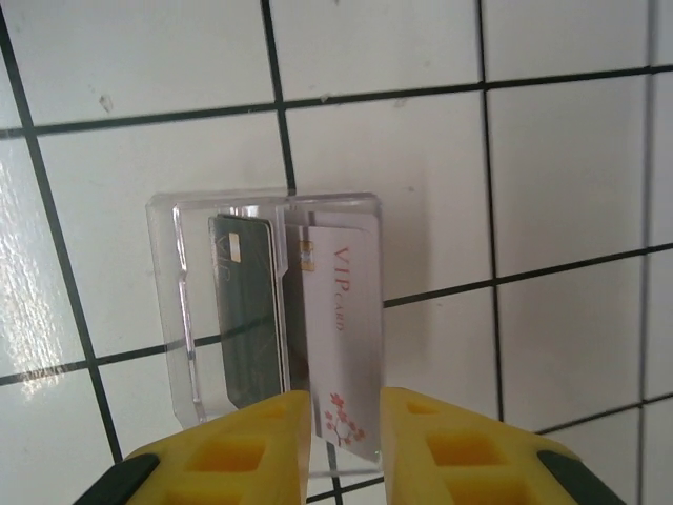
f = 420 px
The distance from the fingertips to the dark card seen at column 247, row 316 is 8 cm.
In the pointing direction, the distance still to close between the jaws and the pale VIP card seen at column 342, row 316 is 5 cm.
